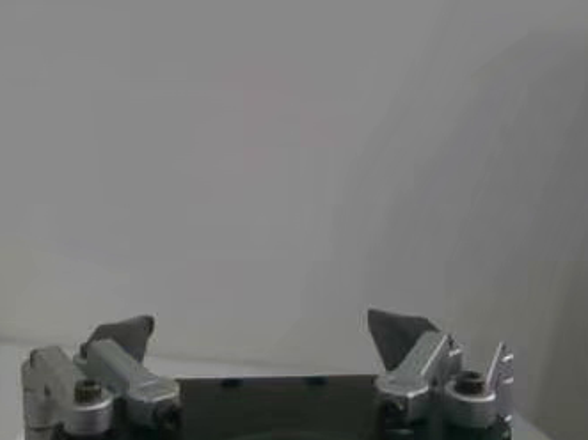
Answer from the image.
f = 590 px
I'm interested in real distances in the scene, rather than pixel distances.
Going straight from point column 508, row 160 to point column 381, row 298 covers 19.7 cm.
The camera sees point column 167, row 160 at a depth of 53.3 cm.
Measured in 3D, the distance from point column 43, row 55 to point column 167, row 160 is 14.1 cm.
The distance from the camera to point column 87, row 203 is 52.1 cm.
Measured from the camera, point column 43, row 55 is 48.8 cm away.
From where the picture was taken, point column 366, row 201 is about 59.3 cm away.
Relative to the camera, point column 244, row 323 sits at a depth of 58.0 cm.
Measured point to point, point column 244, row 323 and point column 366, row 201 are 17.2 cm apart.
